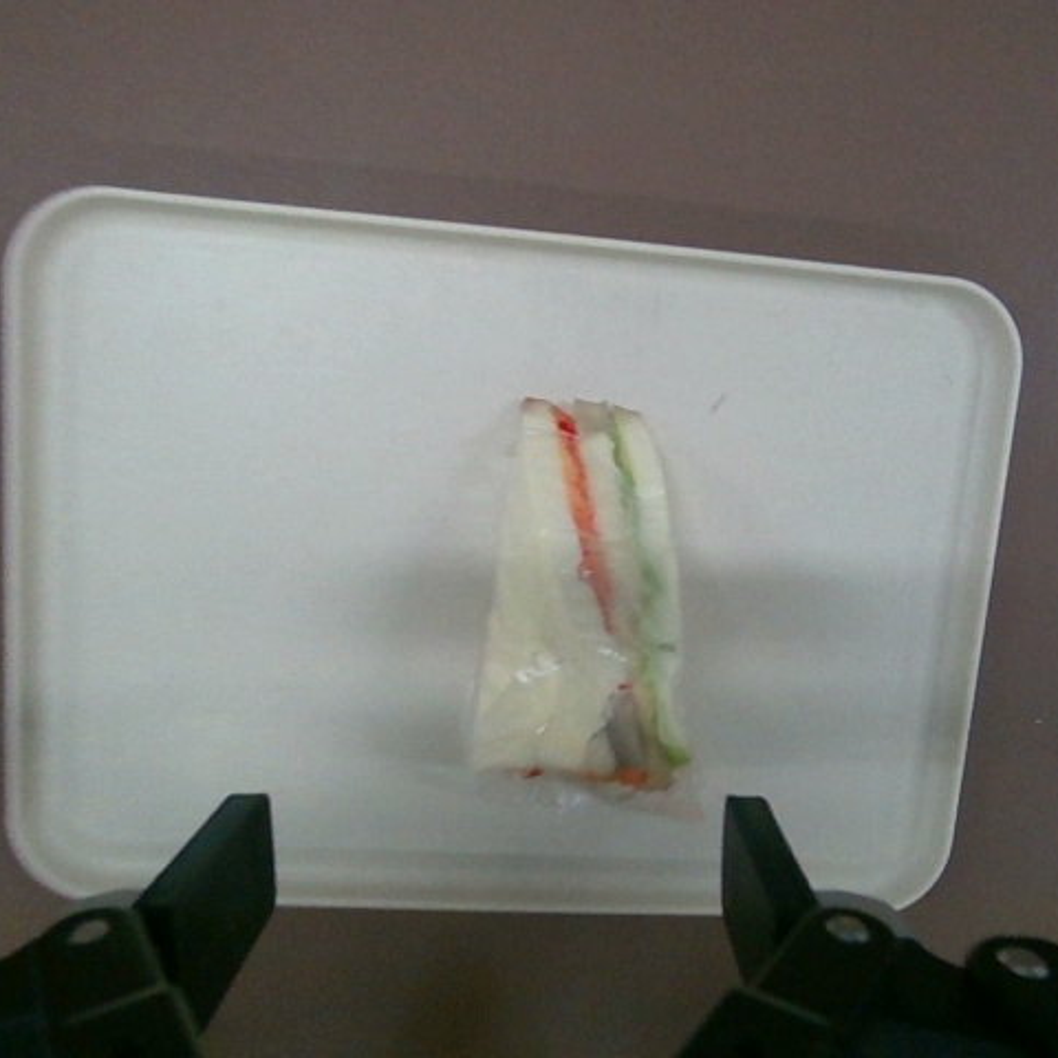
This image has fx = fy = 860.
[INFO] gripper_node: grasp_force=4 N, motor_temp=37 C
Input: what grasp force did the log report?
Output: The log reported a grasp force of 4 N.
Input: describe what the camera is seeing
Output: A clear-wrapped sandwich wedge with red and green filling lies on an off-white tray on a brownish surface, with two dark gripper fingers at the bottom edge.
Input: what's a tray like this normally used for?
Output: It's normally used for carrying or holding food and other small items.
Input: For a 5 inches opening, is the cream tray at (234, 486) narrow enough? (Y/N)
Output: N
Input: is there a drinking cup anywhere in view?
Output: No, no cup in view.
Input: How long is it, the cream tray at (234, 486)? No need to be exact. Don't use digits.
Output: fifteen inches
